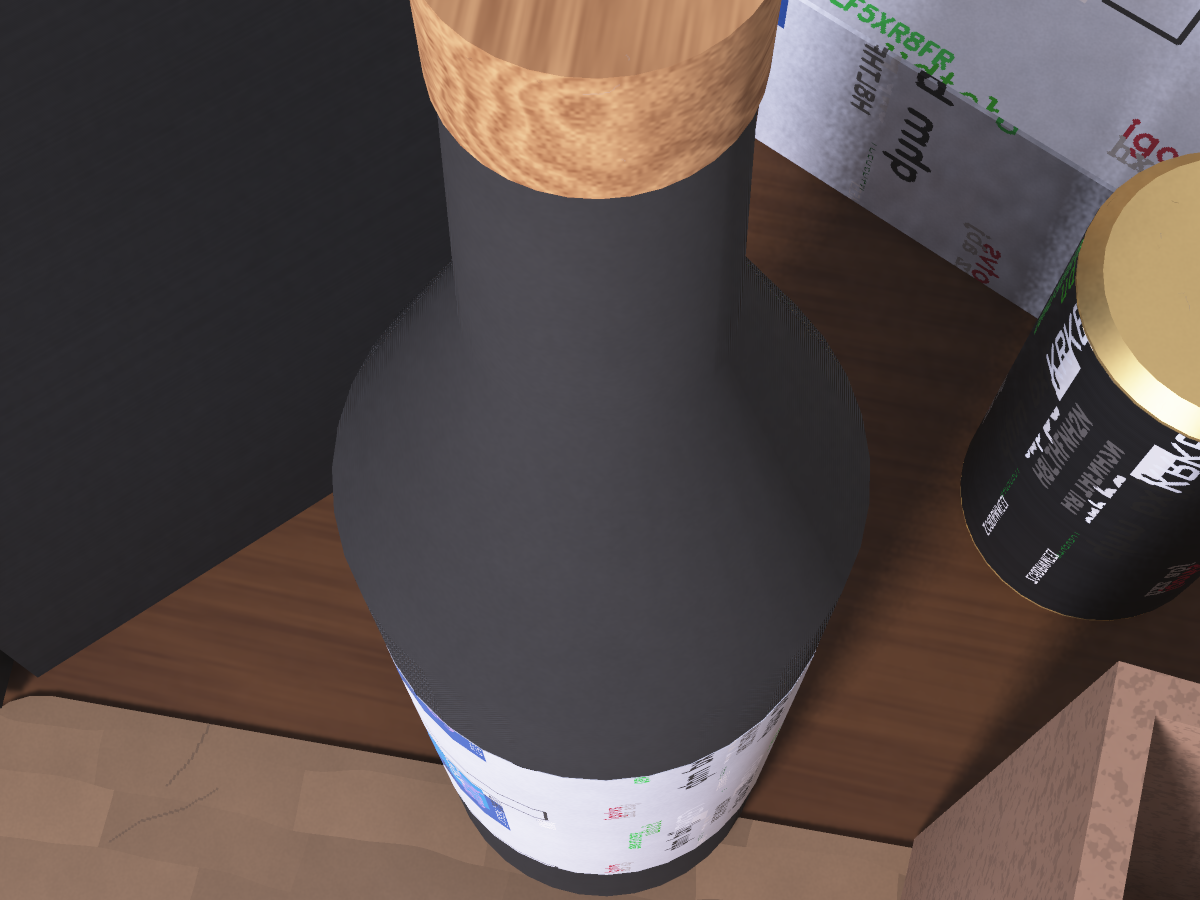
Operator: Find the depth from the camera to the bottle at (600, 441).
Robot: 17.9 centimetres.
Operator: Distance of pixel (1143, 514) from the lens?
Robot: 34.4 centimetres.
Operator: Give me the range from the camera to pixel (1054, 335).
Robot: 33.5 centimetres.
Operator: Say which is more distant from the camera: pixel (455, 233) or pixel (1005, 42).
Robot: Pixel (1005, 42).
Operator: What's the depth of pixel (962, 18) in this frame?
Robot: 40.1 centimetres.
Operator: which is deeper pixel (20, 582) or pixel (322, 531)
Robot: Pixel (322, 531).
